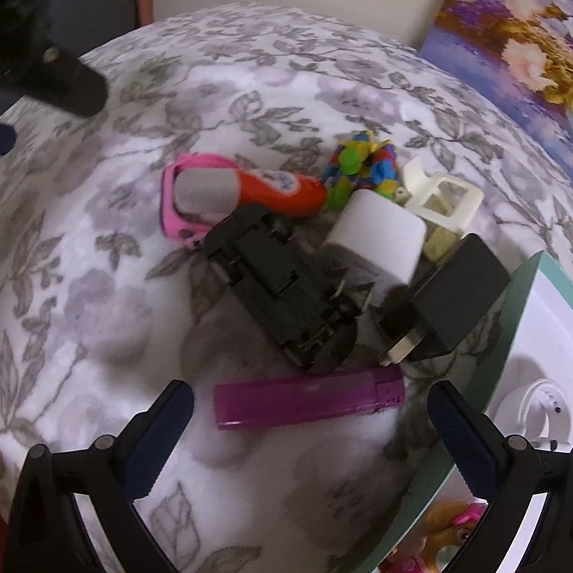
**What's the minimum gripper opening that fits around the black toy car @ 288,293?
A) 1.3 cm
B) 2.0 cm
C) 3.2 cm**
C

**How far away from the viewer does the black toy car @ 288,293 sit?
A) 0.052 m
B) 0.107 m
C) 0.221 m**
B

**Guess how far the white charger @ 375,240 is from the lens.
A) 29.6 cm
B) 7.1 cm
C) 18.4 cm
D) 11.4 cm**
D

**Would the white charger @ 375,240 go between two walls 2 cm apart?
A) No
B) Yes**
A

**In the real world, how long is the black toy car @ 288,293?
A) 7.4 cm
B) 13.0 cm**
A

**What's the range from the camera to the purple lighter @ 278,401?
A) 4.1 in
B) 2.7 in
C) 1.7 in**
A

